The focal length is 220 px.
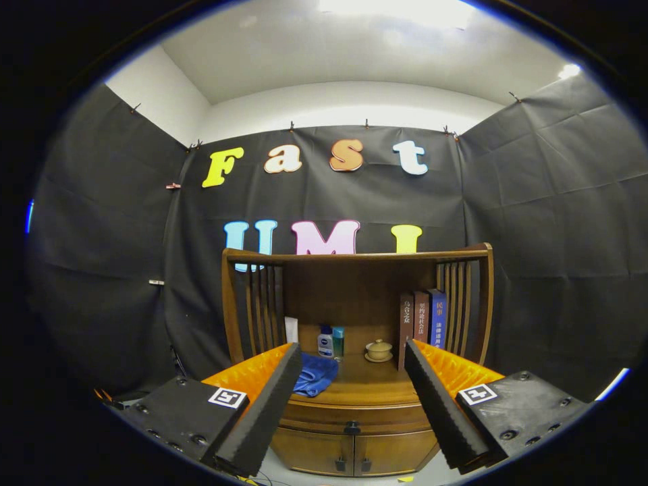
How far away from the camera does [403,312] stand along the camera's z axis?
0.523 meters

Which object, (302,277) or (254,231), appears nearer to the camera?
(302,277)

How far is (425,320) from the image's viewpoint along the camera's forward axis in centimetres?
50.2

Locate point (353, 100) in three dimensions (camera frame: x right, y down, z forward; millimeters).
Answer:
(178, -1277, 1360)

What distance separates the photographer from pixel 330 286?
73.7 cm

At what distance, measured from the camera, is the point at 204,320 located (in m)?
1.137

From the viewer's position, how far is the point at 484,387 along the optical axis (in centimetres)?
5.0

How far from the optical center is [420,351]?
0.369 feet

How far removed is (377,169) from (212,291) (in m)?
1.224

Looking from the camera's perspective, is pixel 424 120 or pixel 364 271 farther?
pixel 424 120

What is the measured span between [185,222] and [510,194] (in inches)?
73.88

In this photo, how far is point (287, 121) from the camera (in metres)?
1.384

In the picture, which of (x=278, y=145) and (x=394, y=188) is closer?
(x=394, y=188)

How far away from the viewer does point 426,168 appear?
1.111 m

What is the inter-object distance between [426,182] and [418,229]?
33.0cm

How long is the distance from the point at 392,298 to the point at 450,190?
2.686 ft

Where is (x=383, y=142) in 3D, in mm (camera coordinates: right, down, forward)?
(346, -721, 1196)
